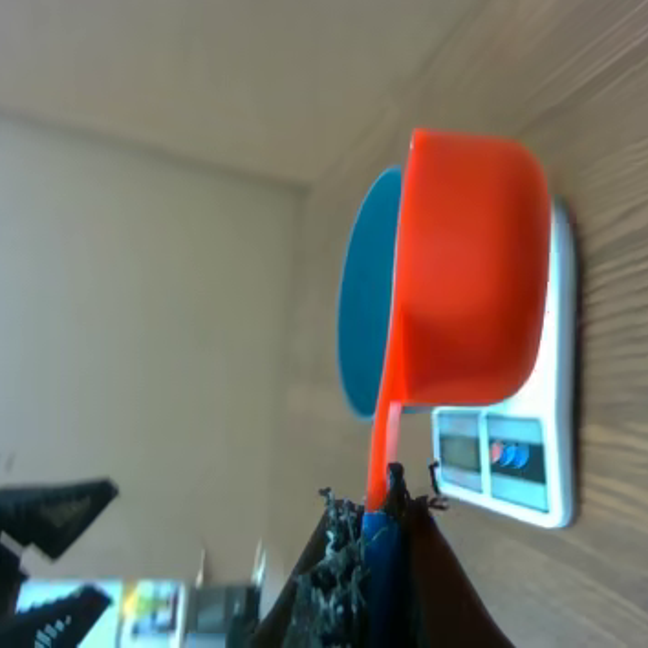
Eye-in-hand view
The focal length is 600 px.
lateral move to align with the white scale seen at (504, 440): right 67 mm
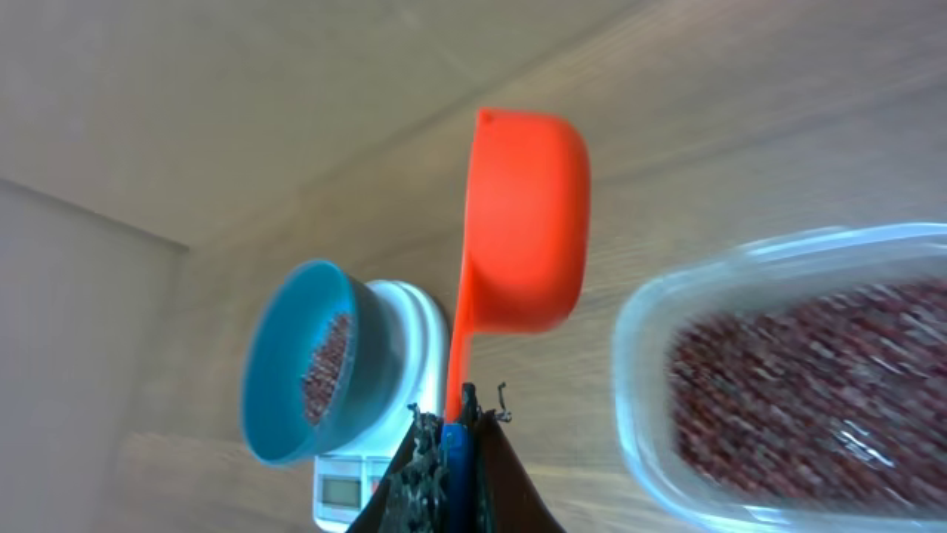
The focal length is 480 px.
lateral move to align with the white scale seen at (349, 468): left 108 mm
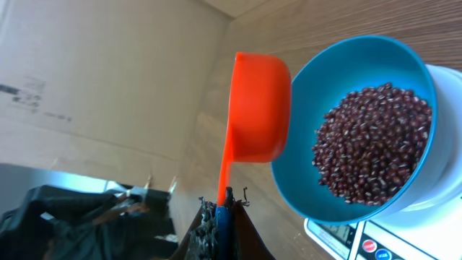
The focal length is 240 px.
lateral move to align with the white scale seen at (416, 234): right 159 mm
